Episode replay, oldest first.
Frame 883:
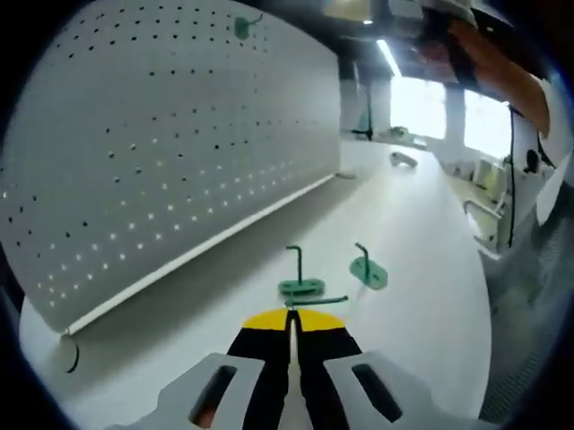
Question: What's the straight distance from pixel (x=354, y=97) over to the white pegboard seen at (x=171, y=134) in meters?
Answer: ~5.072 m

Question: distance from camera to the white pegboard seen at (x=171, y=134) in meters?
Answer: ~0.160 m

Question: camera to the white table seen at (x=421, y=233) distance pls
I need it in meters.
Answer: ~0.247 m

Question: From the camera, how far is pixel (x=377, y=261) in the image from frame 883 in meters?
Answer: ~0.204 m

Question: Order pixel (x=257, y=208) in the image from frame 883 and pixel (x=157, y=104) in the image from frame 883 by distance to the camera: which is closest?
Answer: pixel (x=157, y=104) in the image from frame 883

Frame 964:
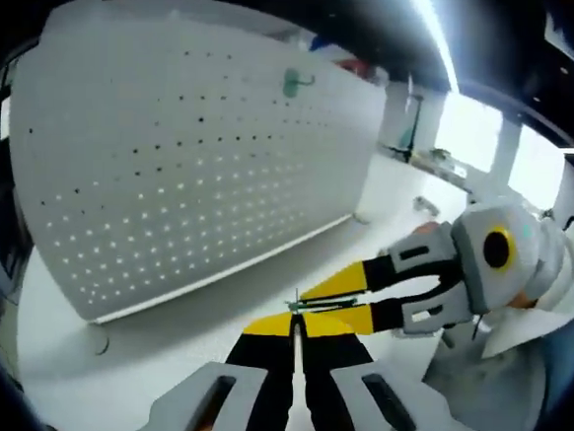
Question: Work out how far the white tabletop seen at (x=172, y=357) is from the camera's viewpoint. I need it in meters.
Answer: ~0.197 m

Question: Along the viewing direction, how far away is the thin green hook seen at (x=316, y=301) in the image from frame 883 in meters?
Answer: ~0.161 m

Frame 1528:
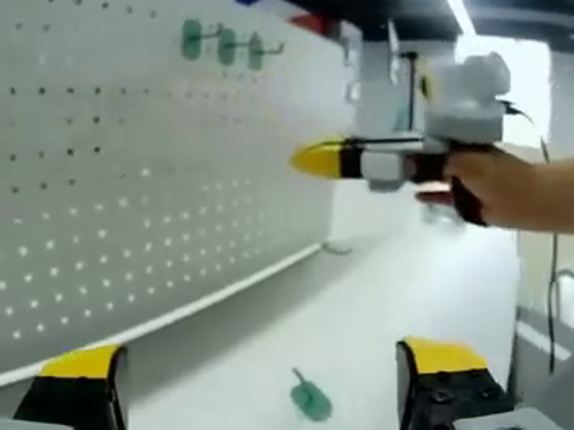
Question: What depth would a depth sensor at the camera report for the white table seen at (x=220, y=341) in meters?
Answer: ~0.357 m

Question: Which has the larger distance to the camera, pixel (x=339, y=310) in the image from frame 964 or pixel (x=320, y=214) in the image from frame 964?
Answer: pixel (x=320, y=214) in the image from frame 964

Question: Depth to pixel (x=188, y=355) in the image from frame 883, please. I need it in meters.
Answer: ~0.109 m

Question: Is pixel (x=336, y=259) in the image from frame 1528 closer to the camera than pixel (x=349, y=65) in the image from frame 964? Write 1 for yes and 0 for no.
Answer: 1

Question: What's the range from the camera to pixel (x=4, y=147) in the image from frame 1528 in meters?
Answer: ~0.192 m

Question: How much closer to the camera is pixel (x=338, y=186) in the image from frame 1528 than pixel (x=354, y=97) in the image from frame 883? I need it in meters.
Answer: 2.687 m

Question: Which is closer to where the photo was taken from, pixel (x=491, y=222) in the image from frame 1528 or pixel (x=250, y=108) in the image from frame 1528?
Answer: pixel (x=491, y=222) in the image from frame 1528

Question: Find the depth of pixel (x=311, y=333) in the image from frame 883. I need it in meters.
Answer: ~0.073 m

